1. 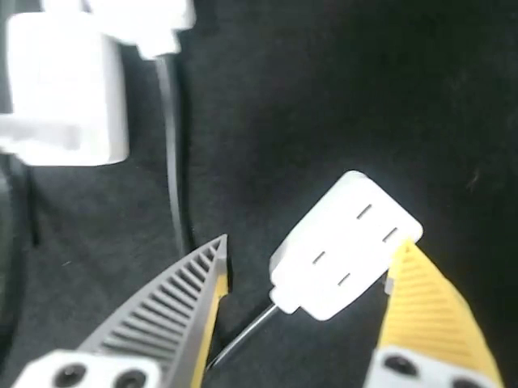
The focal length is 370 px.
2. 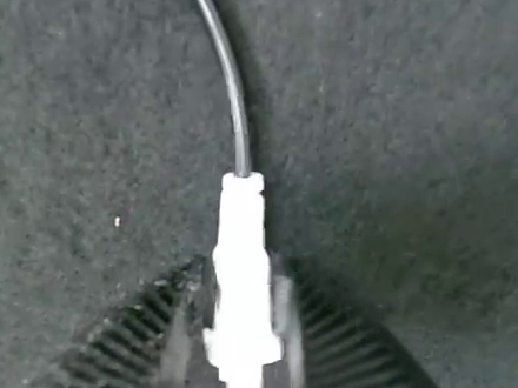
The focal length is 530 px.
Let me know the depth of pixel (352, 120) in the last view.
0.108 m.
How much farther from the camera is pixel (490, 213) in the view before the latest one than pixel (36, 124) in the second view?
0.029 m.
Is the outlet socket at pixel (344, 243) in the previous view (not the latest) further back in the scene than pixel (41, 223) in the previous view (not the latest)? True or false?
False.
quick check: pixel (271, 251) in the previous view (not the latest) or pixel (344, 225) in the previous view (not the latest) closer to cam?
Pixel (344, 225) in the previous view (not the latest).
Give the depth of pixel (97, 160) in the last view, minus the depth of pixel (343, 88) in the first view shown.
-0.021 m.
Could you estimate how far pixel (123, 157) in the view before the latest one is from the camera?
0.139 m.
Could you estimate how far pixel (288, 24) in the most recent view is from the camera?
0.101 m.
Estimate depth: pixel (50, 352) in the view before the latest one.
0.156 m.
